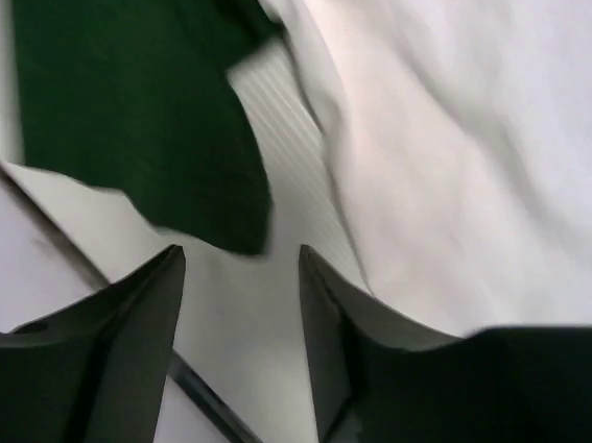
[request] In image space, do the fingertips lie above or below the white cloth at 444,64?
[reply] The fingertips appear below the white cloth at 444,64 in the photo.
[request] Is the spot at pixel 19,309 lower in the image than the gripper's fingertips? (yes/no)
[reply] Yes.
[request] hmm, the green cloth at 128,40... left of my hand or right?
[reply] My answer: left.
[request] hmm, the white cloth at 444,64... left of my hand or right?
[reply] My answer: right.
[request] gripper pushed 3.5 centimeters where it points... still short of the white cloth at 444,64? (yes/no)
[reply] yes
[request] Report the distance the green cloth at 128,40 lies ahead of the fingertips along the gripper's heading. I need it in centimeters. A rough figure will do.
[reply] The green cloth at 128,40 is 10 centimeters ahead.
